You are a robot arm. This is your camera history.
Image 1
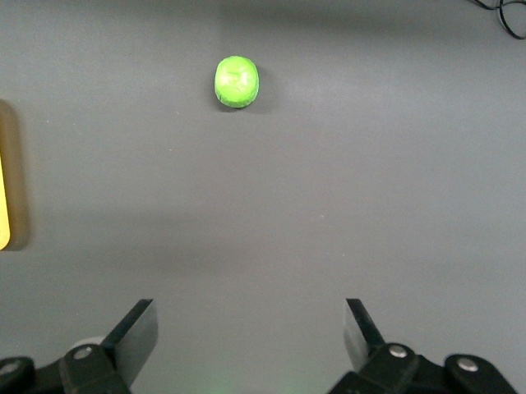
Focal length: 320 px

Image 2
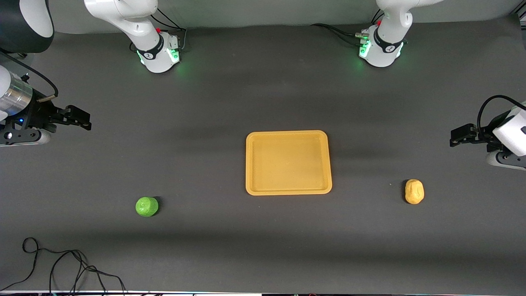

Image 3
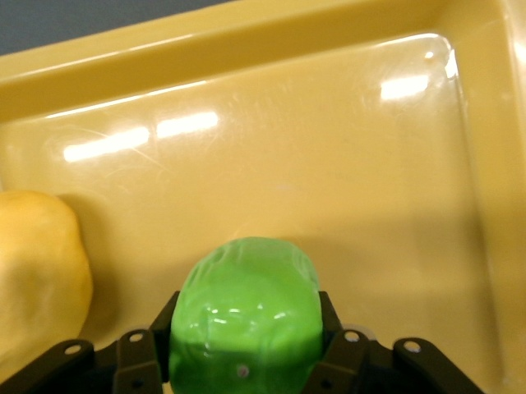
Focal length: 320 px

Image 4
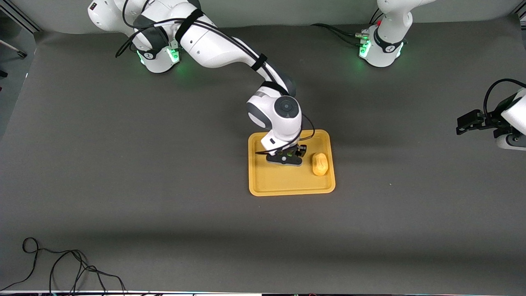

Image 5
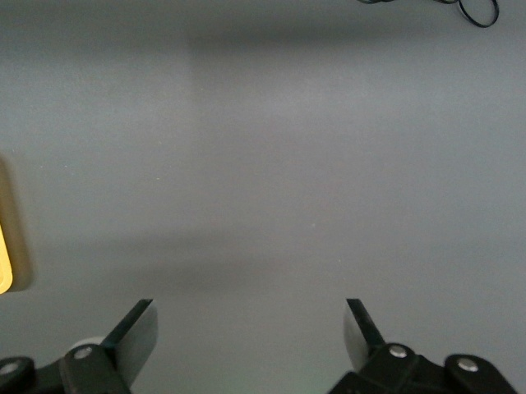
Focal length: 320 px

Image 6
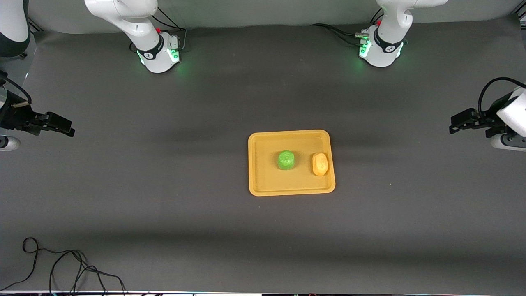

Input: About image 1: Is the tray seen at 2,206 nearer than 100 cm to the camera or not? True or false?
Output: True
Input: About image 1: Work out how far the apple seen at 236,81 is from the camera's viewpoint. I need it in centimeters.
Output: About 46.0 cm
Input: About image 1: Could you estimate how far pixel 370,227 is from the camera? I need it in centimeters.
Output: About 58.5 cm
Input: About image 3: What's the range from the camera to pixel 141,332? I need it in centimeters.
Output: About 11.5 cm
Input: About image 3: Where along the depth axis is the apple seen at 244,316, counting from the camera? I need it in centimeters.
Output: About 11.1 cm
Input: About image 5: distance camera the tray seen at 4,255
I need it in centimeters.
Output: About 58.1 cm
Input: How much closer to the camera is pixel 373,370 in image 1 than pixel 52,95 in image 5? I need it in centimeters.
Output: 44.0 cm
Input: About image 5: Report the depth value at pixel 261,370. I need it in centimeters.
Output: About 64.1 cm
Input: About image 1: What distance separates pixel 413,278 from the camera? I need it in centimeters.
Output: About 61.2 cm
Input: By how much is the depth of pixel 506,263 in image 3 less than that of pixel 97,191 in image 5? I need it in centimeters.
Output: 38.9 cm
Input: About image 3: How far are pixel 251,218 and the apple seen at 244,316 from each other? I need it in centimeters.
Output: About 8.4 cm
